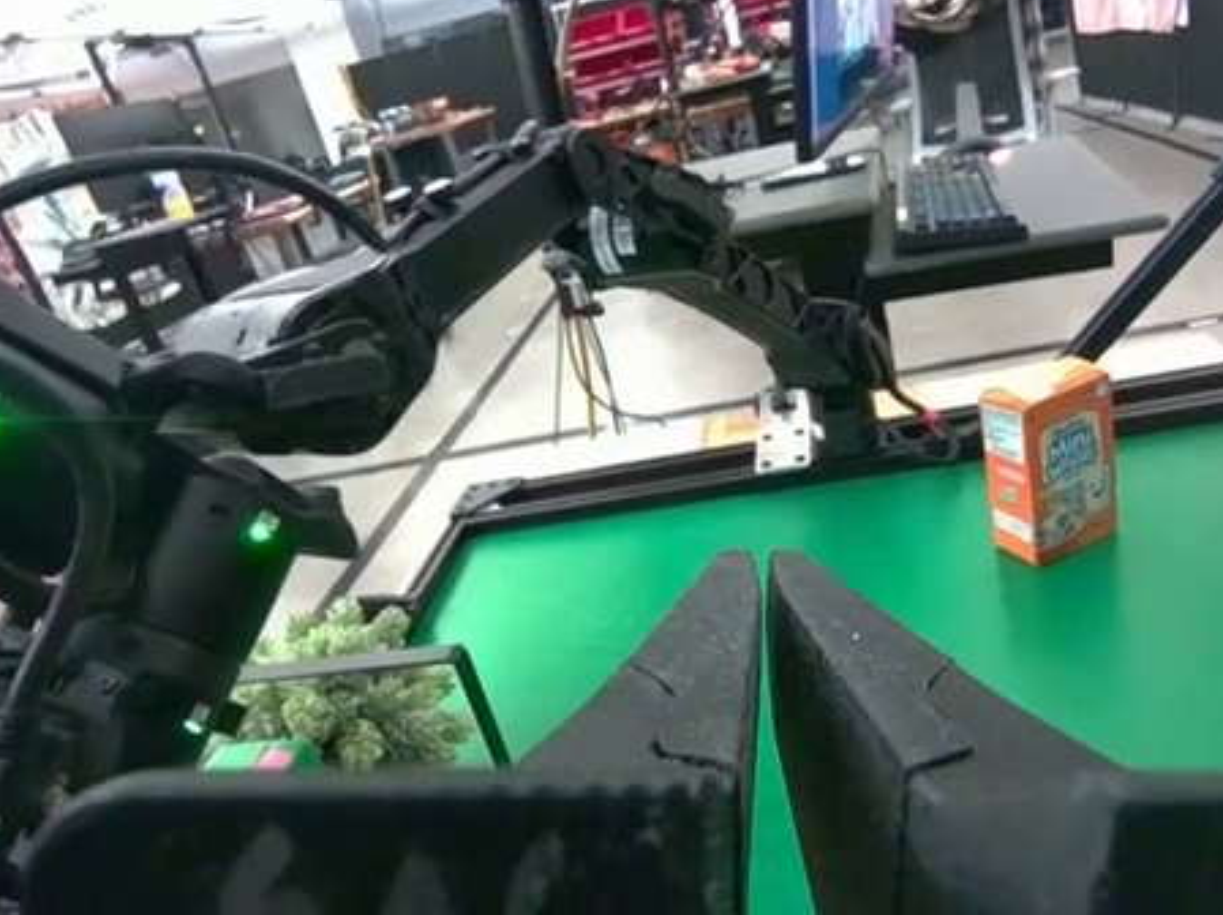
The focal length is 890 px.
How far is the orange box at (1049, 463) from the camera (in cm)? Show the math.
True size ≈ 13.3 cm
Endpoints: (1043, 365), (1056, 560)
Size in the image = √((1056 − 1043)² + (560 − 365)²) = 195 px
Depth = focal length × true size / size in the image = 890 × 13.3 / 195 = 60.7 cm
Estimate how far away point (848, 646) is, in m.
0.078
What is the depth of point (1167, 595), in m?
0.546
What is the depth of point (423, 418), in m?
3.749
